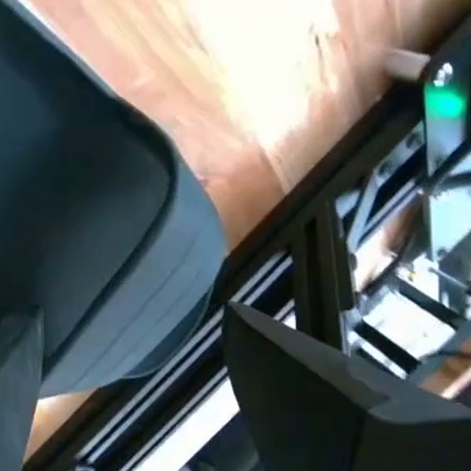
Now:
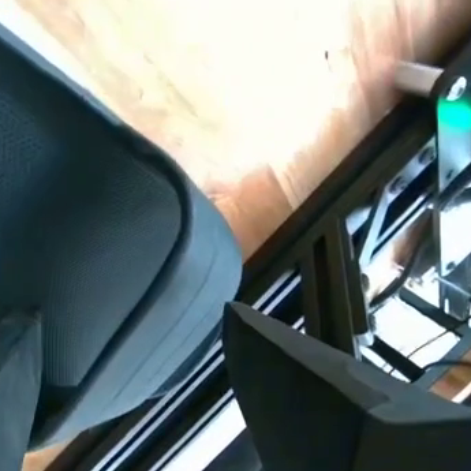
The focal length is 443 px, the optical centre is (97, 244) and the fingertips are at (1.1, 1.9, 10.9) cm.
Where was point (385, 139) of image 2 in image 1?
[375, 124]
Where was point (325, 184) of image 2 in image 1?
[316, 168]
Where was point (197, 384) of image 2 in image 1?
[187, 365]
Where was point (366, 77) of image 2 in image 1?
[356, 63]
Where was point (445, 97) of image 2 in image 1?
[432, 83]
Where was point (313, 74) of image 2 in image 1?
[301, 57]
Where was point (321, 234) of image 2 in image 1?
[312, 216]
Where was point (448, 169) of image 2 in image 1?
[436, 155]
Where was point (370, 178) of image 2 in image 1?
[359, 162]
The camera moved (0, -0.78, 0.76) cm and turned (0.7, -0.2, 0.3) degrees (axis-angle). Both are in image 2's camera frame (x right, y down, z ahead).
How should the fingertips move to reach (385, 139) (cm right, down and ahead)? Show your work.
Same point in image 1: (375, 124)
Lens distortion: small, but the parallax is too slight for a reliable depth
Depth by eye ≈ 23.3 cm
Right of the camera ≈ 15.3 cm
Down from the camera ≈ -5.6 cm
Offset = (right, down, depth) - fingertips = (15.3, -5.6, 23.3) - (1.1, 1.9, 10.9) = (14.2, -7.5, 12.4) cm
If I closed now, would that point be between the fingertips? no
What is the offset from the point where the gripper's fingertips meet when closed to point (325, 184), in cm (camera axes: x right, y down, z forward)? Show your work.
Same point in image 1: (316, 168)
Lens distortion: small, but the parallax is too slight for a reliable depth
Depth by eye ≈ 24.0 cm
Right of the camera = (x - centre x) · depth / focal length = (325 - 97) · 24.0 / 443 = 12.4 cm
Down from the camera = (y - centre y) · depth / focal length = (184 - 244) · 24.0 / 443 = -3.3 cm
Offset = (right, down, depth) - fingertips = (12.4, -3.3, 24.0) - (1.1, 1.9, 10.9) = (11.3, -5.2, 13.1) cm
If I closed now, would that point be between the fingertips? no
